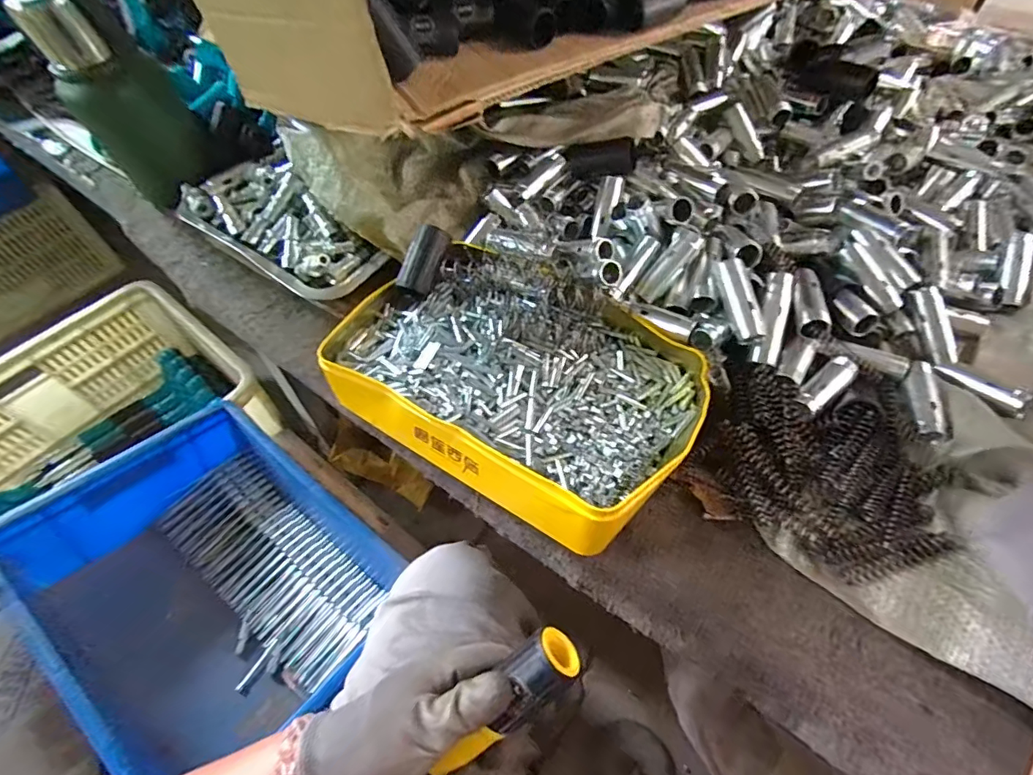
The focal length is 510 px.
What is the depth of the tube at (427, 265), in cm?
46.2
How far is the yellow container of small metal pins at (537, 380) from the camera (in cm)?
42.6
